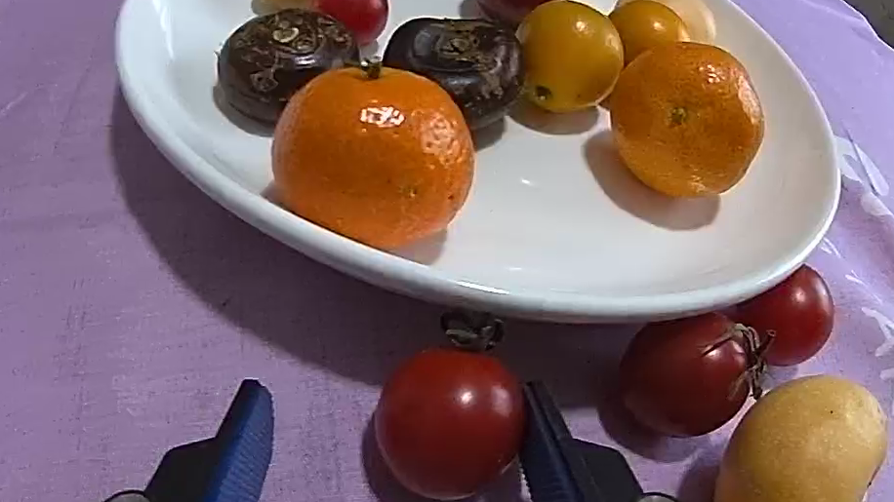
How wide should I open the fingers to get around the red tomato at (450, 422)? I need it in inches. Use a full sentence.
For the red tomato at (450, 422), the width is 1.2 inches.

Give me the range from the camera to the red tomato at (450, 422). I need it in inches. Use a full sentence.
The range from the camera to the red tomato at (450, 422) is 4.1 inches.

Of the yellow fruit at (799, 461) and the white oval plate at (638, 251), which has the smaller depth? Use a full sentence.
Of the white oval plate at (638, 251) and the yellow fruit at (799, 461), the one nearer the lens is the yellow fruit.

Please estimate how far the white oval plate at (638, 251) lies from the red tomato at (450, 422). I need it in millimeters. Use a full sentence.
The distance of the white oval plate at (638, 251) from the red tomato at (450, 422) is about 88 millimeters.

